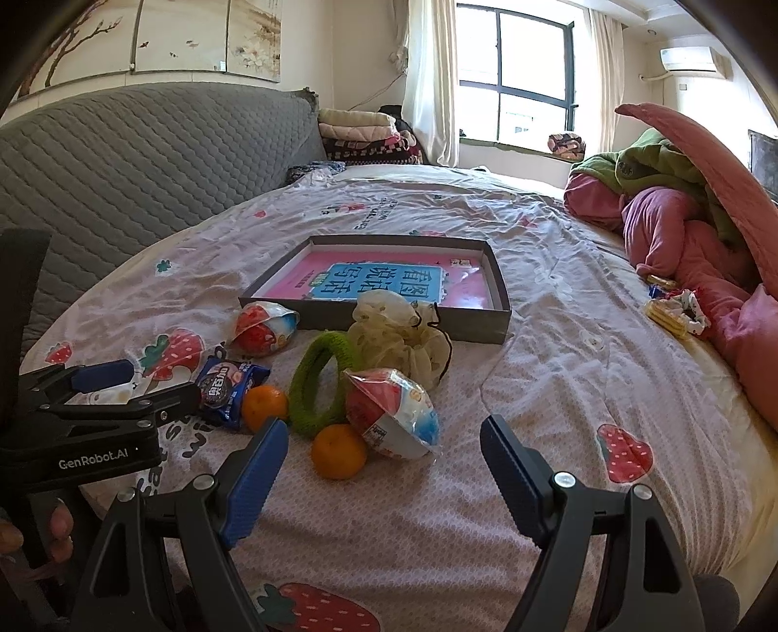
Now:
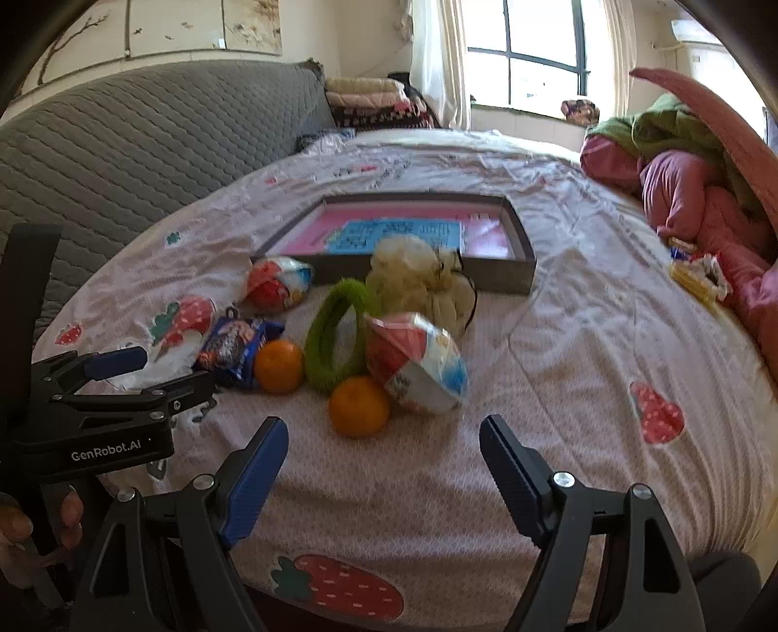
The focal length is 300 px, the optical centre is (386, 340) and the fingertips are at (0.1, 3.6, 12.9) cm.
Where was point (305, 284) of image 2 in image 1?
[290, 329]
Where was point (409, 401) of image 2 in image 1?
[384, 449]
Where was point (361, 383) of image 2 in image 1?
[341, 430]
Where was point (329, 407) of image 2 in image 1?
[311, 450]
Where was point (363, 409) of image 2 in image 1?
[342, 454]
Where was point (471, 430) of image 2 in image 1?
[442, 474]
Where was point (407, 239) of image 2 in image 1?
[387, 293]
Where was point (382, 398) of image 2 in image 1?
[360, 445]
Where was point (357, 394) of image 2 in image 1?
[337, 440]
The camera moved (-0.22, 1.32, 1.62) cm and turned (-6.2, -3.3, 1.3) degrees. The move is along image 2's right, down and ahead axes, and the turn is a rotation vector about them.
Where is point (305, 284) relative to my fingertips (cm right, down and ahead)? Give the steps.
Match in image 1: (290, 329)
Lens distortion: too large to triangulate
Estimated depth ≈ 26.7 cm
Right of the camera ≈ -7.5 cm
Down from the camera ≈ -5.2 cm
From the fingertips = (right, down, depth) - fingertips = (-7.5, -5.2, 26.7) - (0.1, 3.6, 12.9) = (-7.6, -8.8, 13.8) cm
Would closing now pinch that exact spot? no
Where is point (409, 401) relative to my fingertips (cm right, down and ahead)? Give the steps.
Match in image 1: (384, 449)
Lens distortion: too large to triangulate
Estimated depth ≈ 16.3 cm
Right of the camera = (x - centre x) * depth / focal length = (409 - 386) * 16.3 / 300 = 1.2 cm
Down from the camera = (y - centre y) * depth / focal length = (401 - 340) * 16.3 / 300 = 3.3 cm
From the fingertips = (right, down, depth) - fingertips = (1.2, 3.3, 16.3) - (0.1, 3.6, 12.9) = (1.1, -0.3, 3.4) cm
Would closing now pinch that exact spot? no
